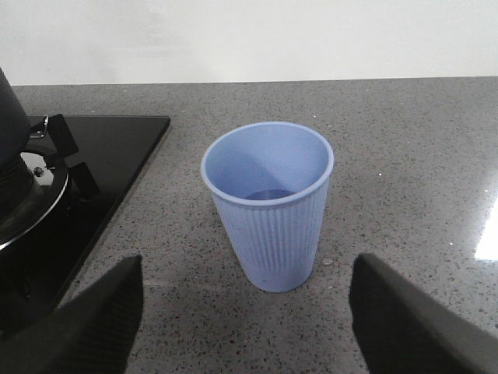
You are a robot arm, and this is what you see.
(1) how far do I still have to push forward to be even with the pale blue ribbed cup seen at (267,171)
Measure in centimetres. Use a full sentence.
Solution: Moving straight along its axis, the tool tip reaches the level of the pale blue ribbed cup seen at (267,171) after 17.0cm.
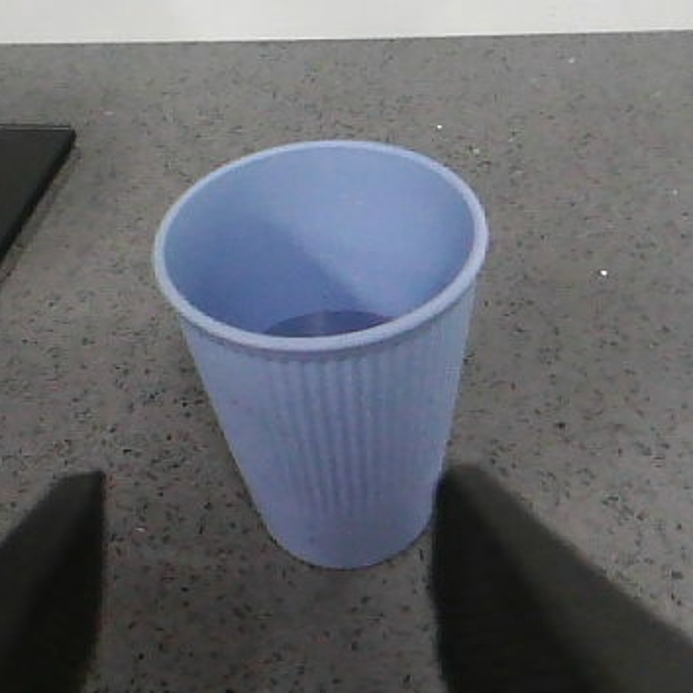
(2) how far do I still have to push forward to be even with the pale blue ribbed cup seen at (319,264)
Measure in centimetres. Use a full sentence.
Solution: Moving straight along its axis, the tool tip reaches the level of the pale blue ribbed cup seen at (319,264) after 17.1cm.
